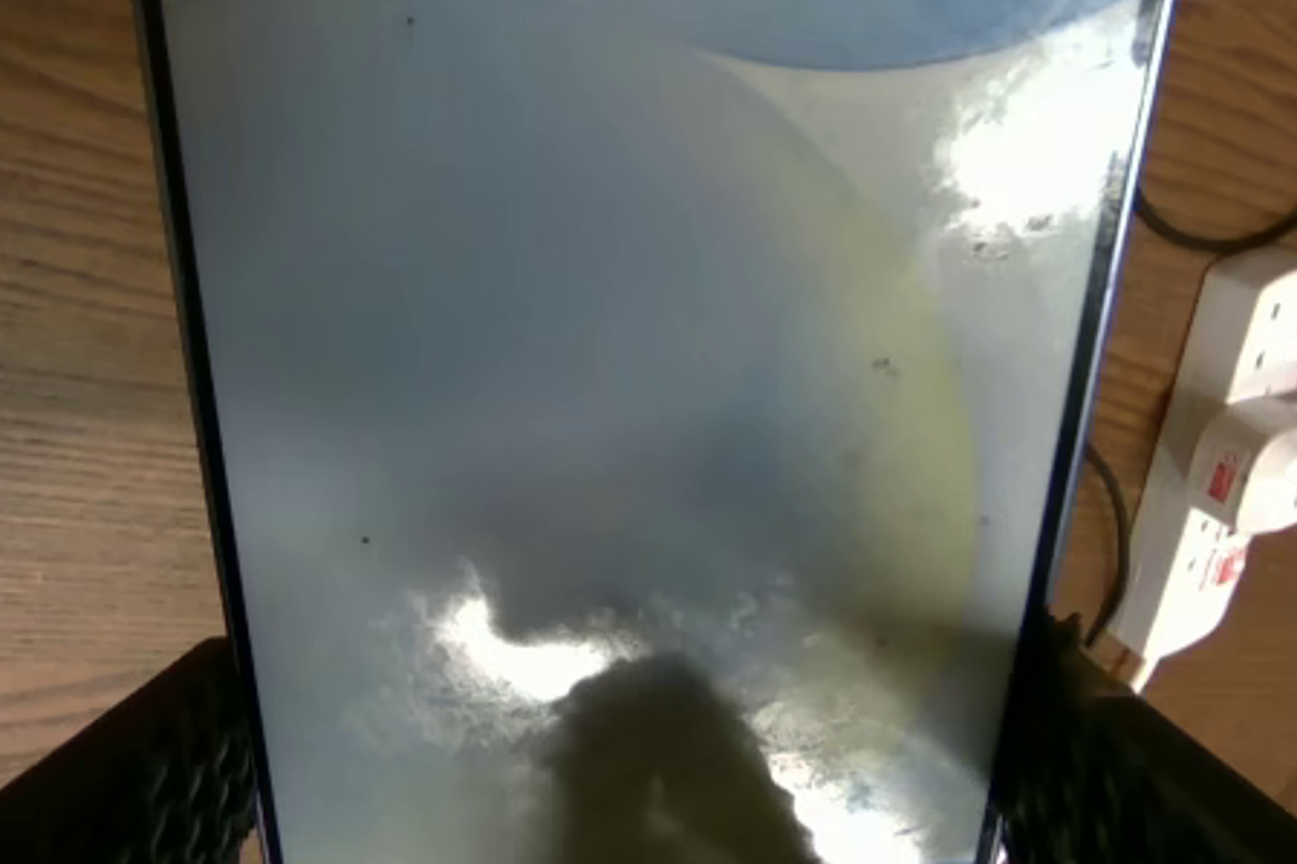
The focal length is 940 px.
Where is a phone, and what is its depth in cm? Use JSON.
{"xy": [645, 119], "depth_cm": 7.0}
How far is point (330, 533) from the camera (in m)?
0.08
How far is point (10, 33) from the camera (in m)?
0.20
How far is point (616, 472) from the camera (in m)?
0.08
